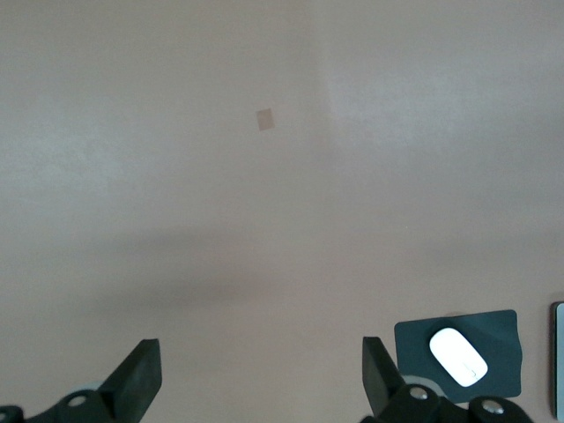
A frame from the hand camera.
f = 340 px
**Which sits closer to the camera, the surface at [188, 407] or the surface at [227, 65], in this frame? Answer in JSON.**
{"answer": "surface at [227, 65]"}

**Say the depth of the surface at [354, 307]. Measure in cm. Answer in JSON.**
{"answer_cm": 56.7}

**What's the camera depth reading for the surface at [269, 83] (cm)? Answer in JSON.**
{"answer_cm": 51.9}

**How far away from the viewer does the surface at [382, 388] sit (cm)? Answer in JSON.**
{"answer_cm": 11.8}

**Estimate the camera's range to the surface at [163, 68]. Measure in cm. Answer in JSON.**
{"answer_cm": 51.7}

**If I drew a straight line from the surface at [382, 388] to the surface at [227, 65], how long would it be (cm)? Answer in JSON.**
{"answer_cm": 50.5}

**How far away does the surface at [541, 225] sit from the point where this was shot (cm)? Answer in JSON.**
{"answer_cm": 54.6}

